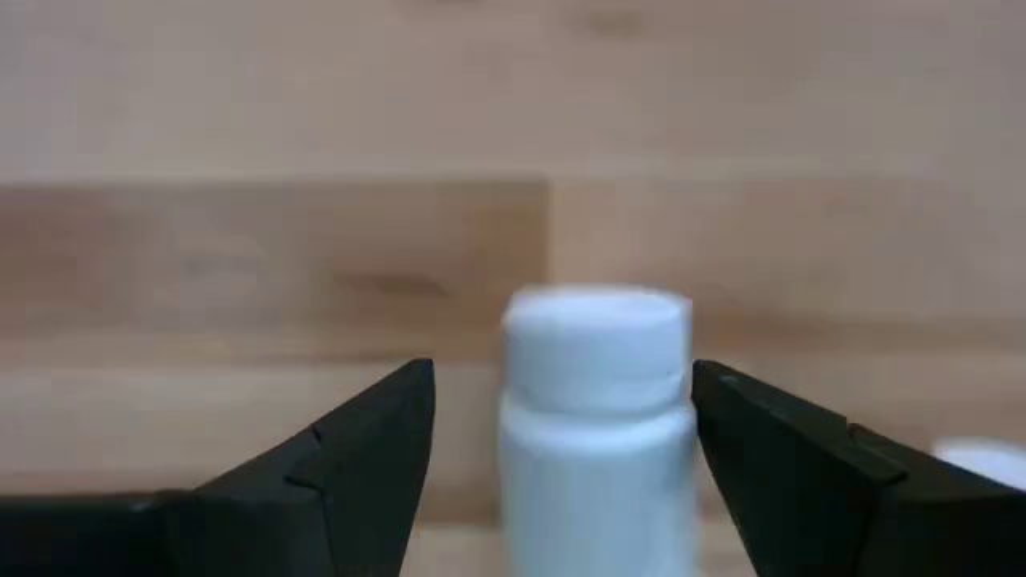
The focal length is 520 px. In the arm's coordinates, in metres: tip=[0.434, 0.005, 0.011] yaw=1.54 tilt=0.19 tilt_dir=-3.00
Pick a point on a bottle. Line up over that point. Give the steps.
Bottle: pixel (597, 414)
Spot straight below the gripper: (573, 378)
Gap right in the picture ≈ 0.004 m
Gap up in the picture ≈ -0.004 m
Picture right, in the arm's axes = (cos(yaw), sin(yaw)) = (cos(1.54), sin(1.54)) = (0.031, 1.000)
Picture up, in the arm's axes = (-sin(yaw), cos(yaw)) = (-1.000, 0.031)
Move = gap right × picture right + gap up × picture up = 0.004 × (0.031, 1.000) + (-0.004) × (-1.000, 0.031) = (0.004, 0.004) m
New position = tip + move = (0.434, 0.005) + (0.004, 0.004) = (0.438, 0.009) m
Length of the move = √(0.004² + 0.004²) = 0.006 m
Already lined up (within 0.02 m)? 0.006 < 0.02, so yes
